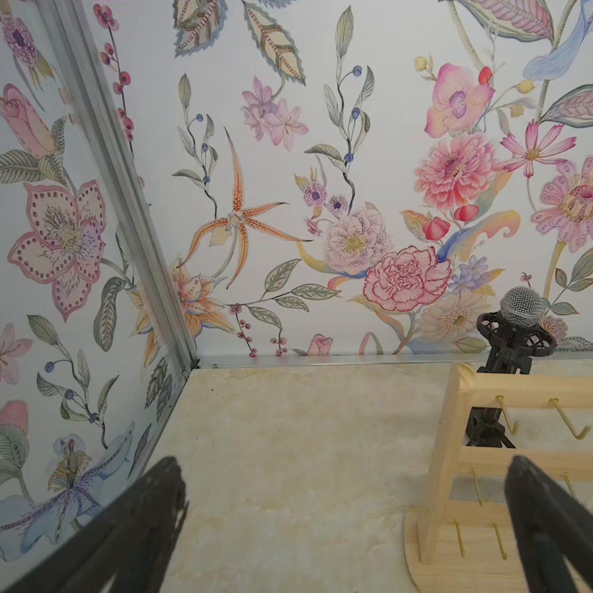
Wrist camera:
Align with the black microphone tripod: left or right? Tell me briefly.

From what I can see, right.

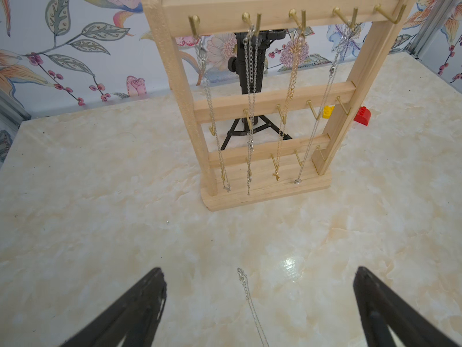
Align with the jewelry display stand at pixel (219,15): left or right? Tell me briefly.

From what I can see, left.

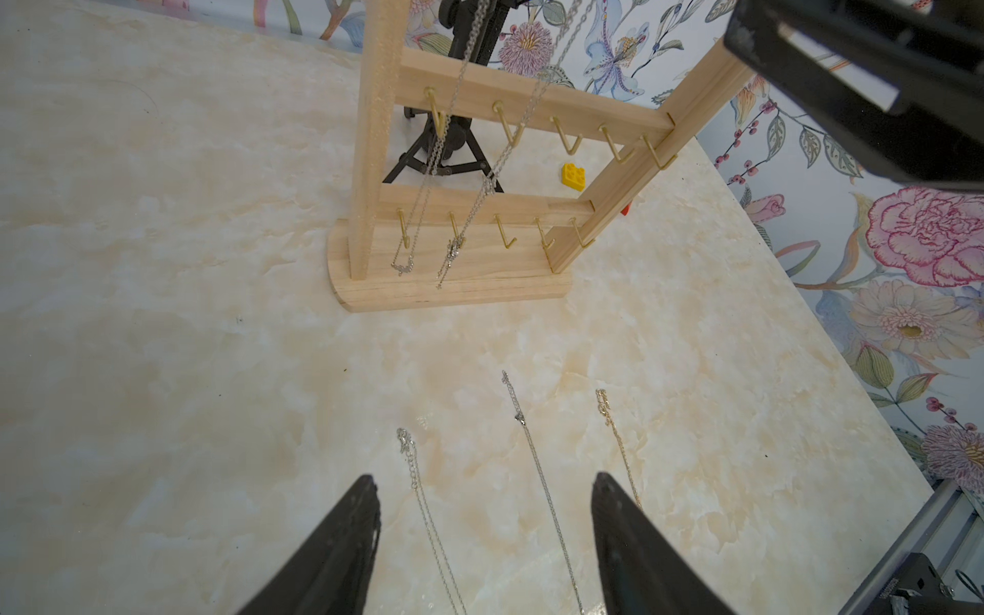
Align with the pale wooden jewelry display stand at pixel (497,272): left or right? Tell me briefly.

From what I can see, right.

